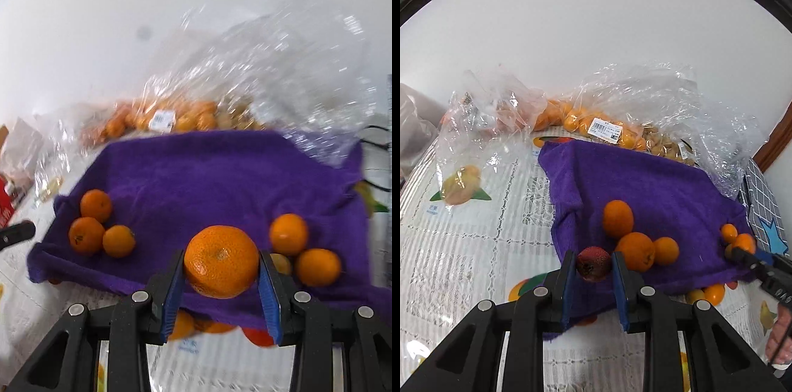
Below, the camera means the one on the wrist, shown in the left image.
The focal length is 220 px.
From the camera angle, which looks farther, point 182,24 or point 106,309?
point 182,24

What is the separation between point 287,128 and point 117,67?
0.40 meters

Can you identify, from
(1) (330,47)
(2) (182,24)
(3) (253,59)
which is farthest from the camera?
(2) (182,24)

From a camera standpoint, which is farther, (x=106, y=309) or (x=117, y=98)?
(x=117, y=98)

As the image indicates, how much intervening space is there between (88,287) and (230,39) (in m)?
0.41

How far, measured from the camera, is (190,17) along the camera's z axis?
0.30m

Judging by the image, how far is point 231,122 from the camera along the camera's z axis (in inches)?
12.14

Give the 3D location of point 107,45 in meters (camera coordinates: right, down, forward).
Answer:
(-0.207, -0.330, 0.367)

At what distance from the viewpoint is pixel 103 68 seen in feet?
1.36

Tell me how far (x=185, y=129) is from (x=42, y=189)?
0.959 ft

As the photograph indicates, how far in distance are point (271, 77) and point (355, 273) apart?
26.1 centimetres

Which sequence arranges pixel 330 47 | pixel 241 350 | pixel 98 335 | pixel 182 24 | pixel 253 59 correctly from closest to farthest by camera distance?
pixel 98 335 < pixel 241 350 < pixel 330 47 < pixel 253 59 < pixel 182 24

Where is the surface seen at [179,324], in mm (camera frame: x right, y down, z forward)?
(-14, 93, 139)

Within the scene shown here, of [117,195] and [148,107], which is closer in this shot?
[117,195]

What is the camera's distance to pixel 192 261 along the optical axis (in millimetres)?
104

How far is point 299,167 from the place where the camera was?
22.9cm

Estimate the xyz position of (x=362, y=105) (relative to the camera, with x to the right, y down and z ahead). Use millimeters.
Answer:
(175, -100, 167)

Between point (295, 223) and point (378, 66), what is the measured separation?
0.38 meters

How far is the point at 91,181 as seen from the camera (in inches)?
11.39

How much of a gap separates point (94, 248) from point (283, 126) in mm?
255

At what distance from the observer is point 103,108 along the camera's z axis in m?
0.40

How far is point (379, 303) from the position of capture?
3.50 inches

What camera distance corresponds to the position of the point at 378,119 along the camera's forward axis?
28.7cm
